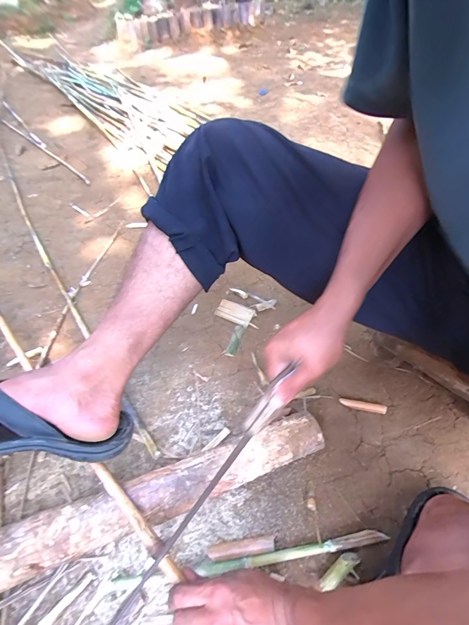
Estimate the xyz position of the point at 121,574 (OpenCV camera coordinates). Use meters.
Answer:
(-0.146, 0.338, 0.413)

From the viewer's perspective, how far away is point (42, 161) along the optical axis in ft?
4.97

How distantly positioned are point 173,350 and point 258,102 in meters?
1.68

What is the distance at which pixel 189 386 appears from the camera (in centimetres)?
59.7

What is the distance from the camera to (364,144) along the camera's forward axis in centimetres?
126.5

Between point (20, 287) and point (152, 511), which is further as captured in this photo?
point (20, 287)

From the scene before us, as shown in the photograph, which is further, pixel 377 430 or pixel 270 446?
pixel 377 430

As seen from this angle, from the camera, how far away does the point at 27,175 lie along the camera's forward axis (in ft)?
4.39

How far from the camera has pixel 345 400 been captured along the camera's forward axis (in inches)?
21.35

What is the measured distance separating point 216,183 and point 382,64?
22.3 cm

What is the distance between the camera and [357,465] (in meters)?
0.49

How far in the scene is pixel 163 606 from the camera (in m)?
0.39

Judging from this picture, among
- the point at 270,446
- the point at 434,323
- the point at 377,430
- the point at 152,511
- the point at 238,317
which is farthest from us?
the point at 238,317

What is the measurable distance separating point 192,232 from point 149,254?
71 mm

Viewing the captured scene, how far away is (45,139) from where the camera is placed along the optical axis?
67.65 inches

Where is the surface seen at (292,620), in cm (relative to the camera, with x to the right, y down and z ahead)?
(5.4, 28.7, 29.8)

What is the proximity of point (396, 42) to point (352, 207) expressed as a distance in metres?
0.17

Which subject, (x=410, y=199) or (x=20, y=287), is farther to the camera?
(x=20, y=287)

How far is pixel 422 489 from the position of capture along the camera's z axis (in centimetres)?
44.8

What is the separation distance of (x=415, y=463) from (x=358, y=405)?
111 millimetres

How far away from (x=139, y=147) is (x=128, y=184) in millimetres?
238

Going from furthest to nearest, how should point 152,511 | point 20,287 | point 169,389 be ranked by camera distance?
1. point 20,287
2. point 169,389
3. point 152,511

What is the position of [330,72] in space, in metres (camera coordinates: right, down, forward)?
(0.634, -1.588, 2.116)
